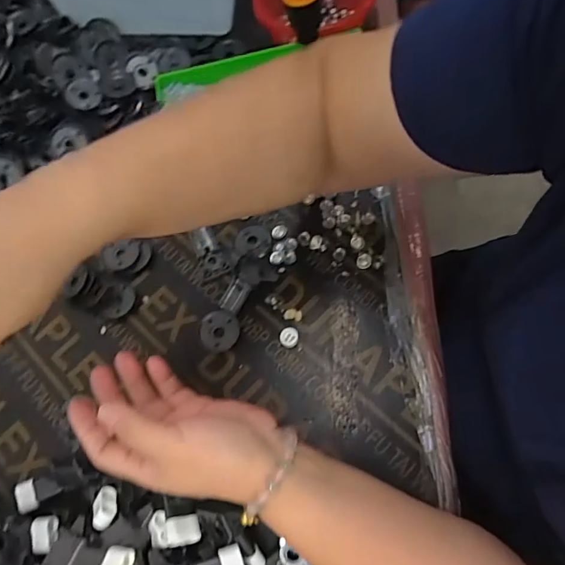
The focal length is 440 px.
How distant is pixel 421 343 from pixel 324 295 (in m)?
0.10

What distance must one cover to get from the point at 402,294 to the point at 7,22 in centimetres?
54.0

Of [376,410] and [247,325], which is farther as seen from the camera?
[247,325]

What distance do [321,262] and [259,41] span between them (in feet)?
1.07

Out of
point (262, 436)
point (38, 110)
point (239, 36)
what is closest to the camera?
point (262, 436)

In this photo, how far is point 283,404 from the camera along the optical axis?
400 mm

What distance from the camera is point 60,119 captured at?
20.86 inches

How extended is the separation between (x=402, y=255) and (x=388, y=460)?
0.20 metres

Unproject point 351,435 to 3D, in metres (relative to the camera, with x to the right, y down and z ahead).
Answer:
(0.062, 0.139, 0.380)

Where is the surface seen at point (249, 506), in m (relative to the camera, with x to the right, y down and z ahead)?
(-0.022, 0.150, 0.276)

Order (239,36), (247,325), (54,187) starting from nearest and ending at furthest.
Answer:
(54,187), (247,325), (239,36)

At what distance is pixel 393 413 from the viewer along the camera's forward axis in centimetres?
38.4

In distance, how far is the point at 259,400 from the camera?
0.41 metres

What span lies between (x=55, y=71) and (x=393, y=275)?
1.490 feet

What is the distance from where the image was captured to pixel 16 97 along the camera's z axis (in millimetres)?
531

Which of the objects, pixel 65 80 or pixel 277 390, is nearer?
pixel 277 390

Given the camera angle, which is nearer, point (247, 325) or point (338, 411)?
point (338, 411)

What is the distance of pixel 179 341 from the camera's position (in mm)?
441

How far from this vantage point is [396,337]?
1.364 ft

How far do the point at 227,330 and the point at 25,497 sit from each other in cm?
23.4

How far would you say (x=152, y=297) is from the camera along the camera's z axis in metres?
0.47

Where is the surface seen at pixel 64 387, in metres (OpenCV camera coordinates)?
(-0.222, 0.109, 0.444)

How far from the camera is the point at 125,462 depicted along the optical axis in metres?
0.29
